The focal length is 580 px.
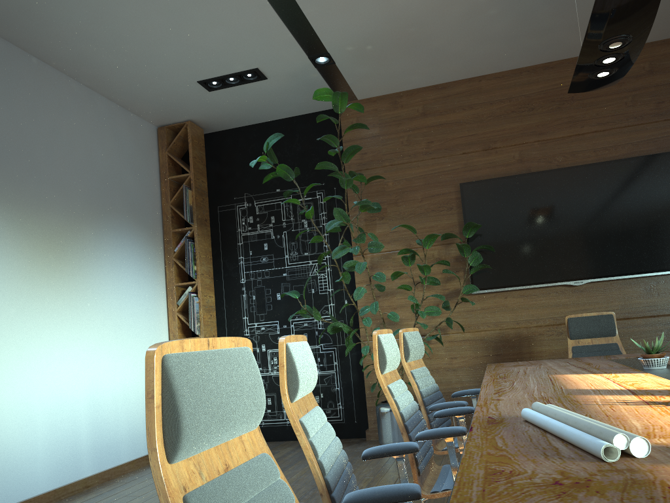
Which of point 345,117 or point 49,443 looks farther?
point 345,117

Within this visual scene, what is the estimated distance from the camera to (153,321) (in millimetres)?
6243

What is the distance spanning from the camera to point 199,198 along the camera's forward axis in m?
6.60

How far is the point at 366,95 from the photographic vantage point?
6.37 metres

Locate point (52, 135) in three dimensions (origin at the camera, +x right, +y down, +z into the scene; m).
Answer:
(-2.48, -1.24, 5.07)

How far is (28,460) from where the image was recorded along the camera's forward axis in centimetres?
443

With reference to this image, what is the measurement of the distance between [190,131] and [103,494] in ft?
12.8

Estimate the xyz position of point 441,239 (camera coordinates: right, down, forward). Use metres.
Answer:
(1.10, -0.40, 6.00)

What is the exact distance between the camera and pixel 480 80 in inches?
241

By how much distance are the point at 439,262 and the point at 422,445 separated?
3.01m

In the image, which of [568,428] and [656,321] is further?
[656,321]

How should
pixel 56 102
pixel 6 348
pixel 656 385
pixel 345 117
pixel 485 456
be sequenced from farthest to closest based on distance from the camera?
pixel 345 117, pixel 56 102, pixel 6 348, pixel 656 385, pixel 485 456

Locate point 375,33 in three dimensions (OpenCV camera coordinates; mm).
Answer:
(352, -2145, 5074)

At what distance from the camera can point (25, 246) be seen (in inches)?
183

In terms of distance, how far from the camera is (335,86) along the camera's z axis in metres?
6.10

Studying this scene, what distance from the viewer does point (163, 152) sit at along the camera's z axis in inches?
263

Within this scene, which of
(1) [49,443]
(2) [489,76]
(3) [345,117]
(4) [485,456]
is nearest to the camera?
(4) [485,456]

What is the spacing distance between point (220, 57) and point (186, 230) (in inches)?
81.4

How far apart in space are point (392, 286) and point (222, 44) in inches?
114

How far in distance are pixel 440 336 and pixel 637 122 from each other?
2.85m

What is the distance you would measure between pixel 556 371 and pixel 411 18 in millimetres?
3184

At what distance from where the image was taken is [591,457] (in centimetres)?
125

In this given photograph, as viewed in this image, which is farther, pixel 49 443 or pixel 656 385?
pixel 49 443
